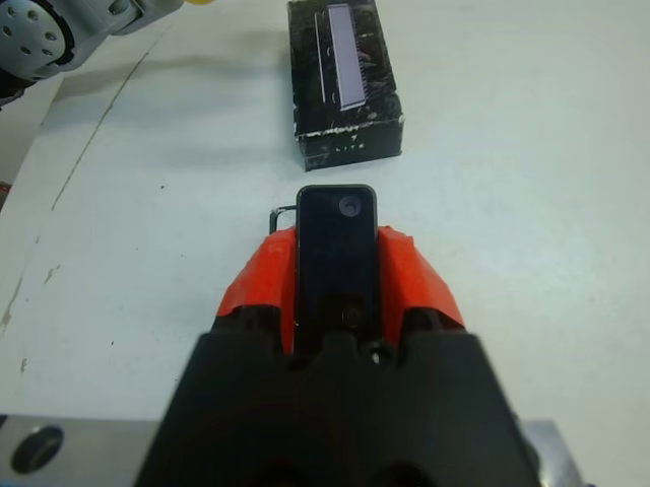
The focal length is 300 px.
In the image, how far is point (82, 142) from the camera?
0.655 ft

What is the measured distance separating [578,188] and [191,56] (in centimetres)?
26.0

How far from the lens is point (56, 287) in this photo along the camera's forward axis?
161mm

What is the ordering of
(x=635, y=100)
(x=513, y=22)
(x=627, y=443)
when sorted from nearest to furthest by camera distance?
(x=627, y=443)
(x=635, y=100)
(x=513, y=22)

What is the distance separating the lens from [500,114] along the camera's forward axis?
166mm

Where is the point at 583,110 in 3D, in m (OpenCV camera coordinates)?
(0.134, -0.082, 0.161)

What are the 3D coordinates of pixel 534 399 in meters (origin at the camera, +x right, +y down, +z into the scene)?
(0.077, 0.053, 0.116)

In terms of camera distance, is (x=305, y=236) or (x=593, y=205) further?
(x=593, y=205)

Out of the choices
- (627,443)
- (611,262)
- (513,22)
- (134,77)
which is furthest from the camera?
(134,77)

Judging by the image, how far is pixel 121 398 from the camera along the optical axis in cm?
13.5

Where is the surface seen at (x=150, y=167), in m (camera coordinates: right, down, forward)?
(-0.112, -0.058, 0.183)

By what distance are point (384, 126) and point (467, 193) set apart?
53mm

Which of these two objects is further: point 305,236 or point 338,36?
point 338,36

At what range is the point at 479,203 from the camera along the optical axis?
149mm

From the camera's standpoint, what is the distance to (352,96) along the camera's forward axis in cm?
15.1

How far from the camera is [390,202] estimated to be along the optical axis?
15.5 cm

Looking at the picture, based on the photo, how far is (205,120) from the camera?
0.19 m

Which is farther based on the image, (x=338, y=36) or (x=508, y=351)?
(x=338, y=36)

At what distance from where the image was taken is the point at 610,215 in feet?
0.45

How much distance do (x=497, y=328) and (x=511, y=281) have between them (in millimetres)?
22

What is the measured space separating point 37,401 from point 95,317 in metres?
0.05

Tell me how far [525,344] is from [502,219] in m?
0.06

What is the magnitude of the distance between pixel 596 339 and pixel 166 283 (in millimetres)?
195
